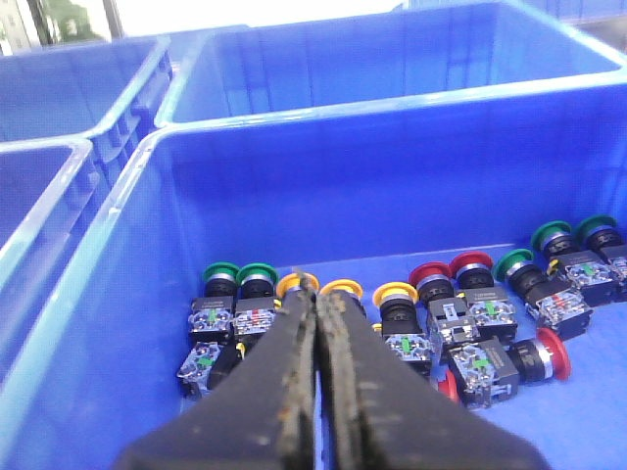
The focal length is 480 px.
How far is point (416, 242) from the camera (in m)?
0.47
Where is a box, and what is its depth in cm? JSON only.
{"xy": [486, 49], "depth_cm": 68.5}
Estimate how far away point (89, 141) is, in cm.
39.2
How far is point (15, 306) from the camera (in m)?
0.27
